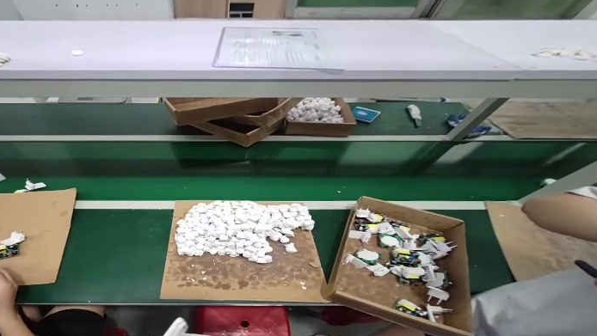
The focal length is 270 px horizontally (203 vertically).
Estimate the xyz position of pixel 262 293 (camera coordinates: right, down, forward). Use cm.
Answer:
(-6.4, 36.8, 55.5)

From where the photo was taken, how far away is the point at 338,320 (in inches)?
45.22

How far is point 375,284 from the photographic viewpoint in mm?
655

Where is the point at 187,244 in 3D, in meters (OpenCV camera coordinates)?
(-0.251, 0.233, 0.580)

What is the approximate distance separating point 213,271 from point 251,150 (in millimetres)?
755

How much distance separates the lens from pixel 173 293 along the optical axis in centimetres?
48.8

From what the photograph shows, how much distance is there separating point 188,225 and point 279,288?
0.296 m

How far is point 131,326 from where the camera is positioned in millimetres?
901

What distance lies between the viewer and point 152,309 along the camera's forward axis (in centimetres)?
96.0

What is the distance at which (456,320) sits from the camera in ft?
1.968

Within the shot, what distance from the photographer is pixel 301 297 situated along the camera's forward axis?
57.6 centimetres

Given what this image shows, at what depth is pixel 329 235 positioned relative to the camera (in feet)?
2.482

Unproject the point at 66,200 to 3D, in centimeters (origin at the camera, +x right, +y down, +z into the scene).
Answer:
(-63.7, 9.7, 60.8)

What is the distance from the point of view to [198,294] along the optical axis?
50.7cm

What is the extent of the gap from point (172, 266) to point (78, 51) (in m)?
0.604

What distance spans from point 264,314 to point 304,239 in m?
0.363
